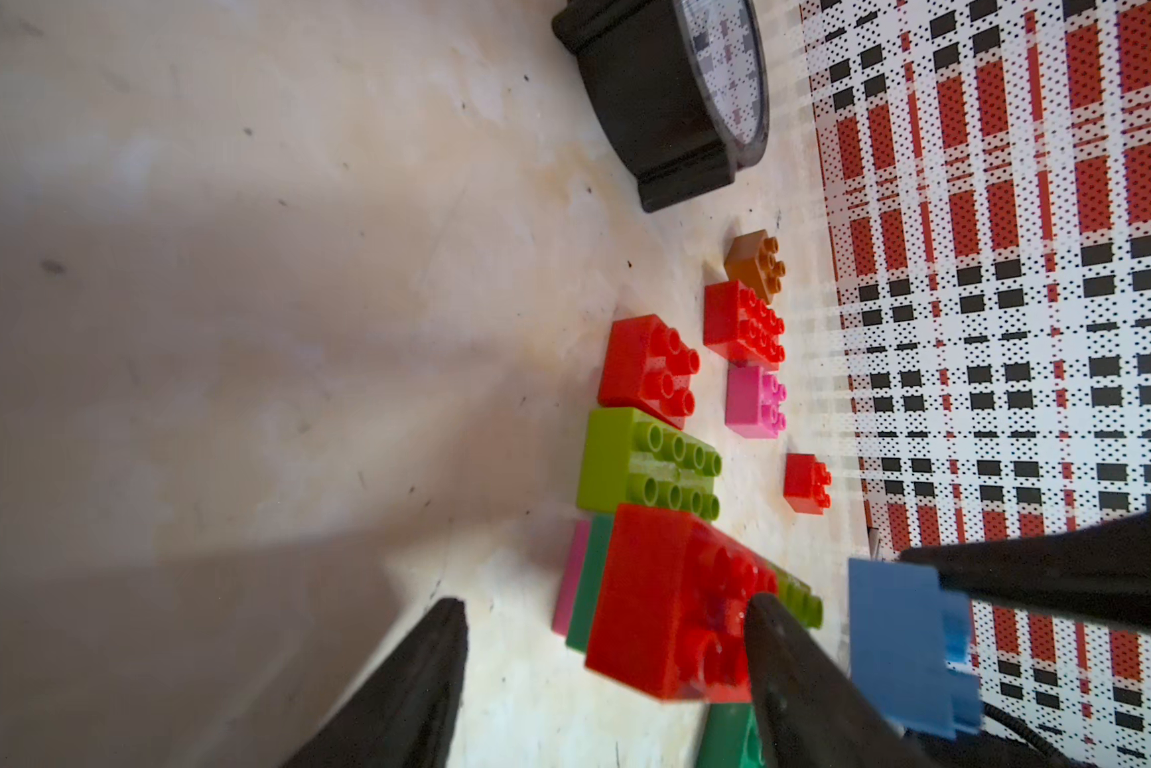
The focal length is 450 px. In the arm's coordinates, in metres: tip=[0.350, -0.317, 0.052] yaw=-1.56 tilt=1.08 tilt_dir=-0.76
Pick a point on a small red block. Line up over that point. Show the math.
Small red block: at (807, 478)
Where the gripper would land: (603, 619)
Gap right in the picture: about 0.261 m
Gap up in the picture: about 0.024 m
Picture right, in the arm's axes = (cos(yaw), sin(yaw)) = (cos(-1.56), sin(-1.56)) = (0.011, -1.000)
Picture up, in the arm's axes = (-sin(yaw), cos(yaw)) = (1.000, 0.011)
Move = gap right * picture right + gap up * picture up = 0.261 * (0.011, -1.000) + 0.024 * (1.000, 0.011) = (0.027, -0.261) m
Target = tip + move = (0.350, -0.317) + (0.027, -0.261) = (0.377, -0.578) m
Length of the move = sqrt(0.027^2 + (-0.261)^2) = 0.262 m
Lined up before moving (within 0.02 m)? 0.262 >= 0.02, so no
